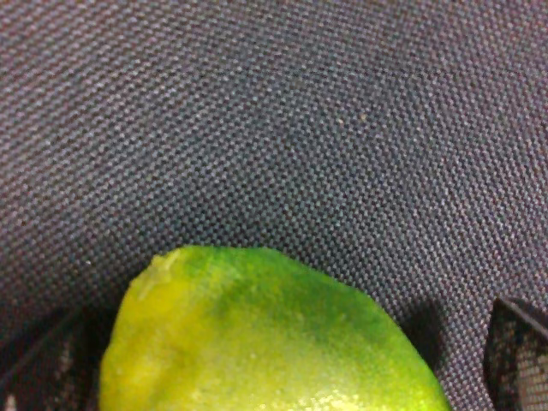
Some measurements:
the surface at (x=396, y=144) ↔ the surface at (x=455, y=157) distance ... 1.6 cm
depth at the surface at (x=281, y=357) ... 8.1 cm
est. distance the surface at (x=205, y=61) to the surface at (x=210, y=179) ... 2.7 cm
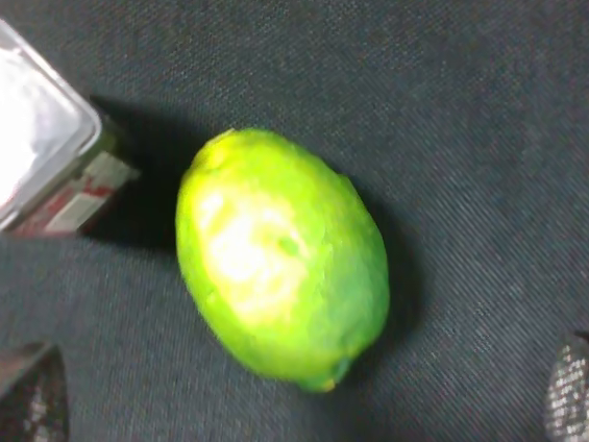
the surface at (x=252, y=413) ↔ the surface at (x=467, y=20) distance ... 16.9 cm
depth at the surface at (x=573, y=113) ... 24.8 cm
est. distance the surface at (x=76, y=438) to the surface at (x=135, y=65) ... 13.7 cm
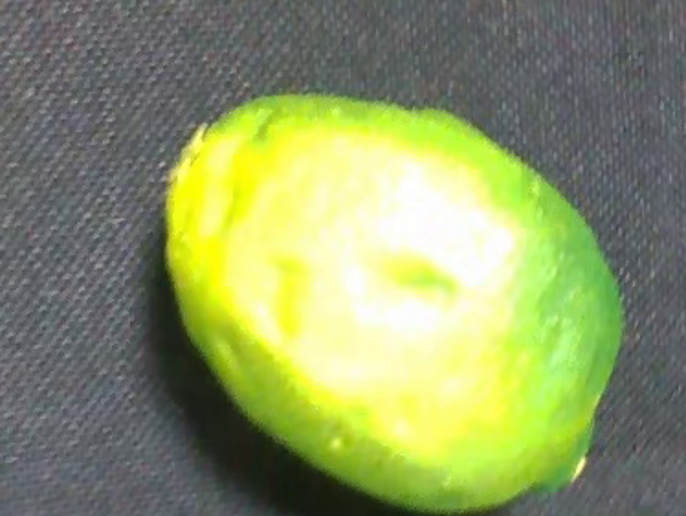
the surface at (x=444, y=342) ↔ the surface at (x=186, y=425) distance ... 7.3 cm
depth at the surface at (x=466, y=399) ... 17.1 cm
est. distance the surface at (x=8, y=515) to the surface at (x=246, y=142) ... 9.1 cm
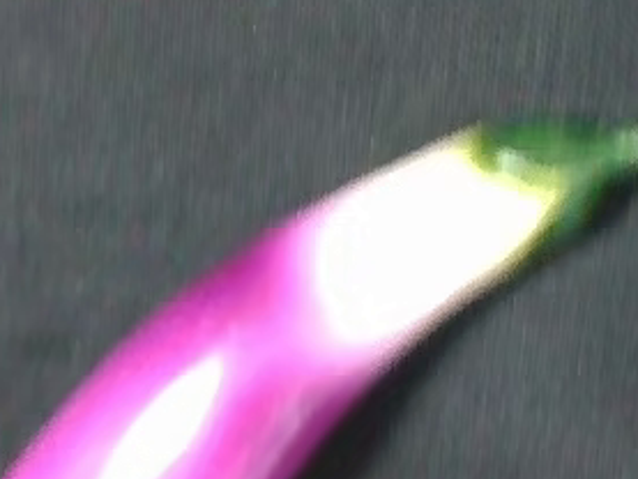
the surface at (x=217, y=341) ↔ the surface at (x=420, y=374) distance ... 6.0 cm
depth at the surface at (x=21, y=441) ... 34.0 cm
est. distance the surface at (x=590, y=44) to the surface at (x=104, y=286) ... 12.4 cm
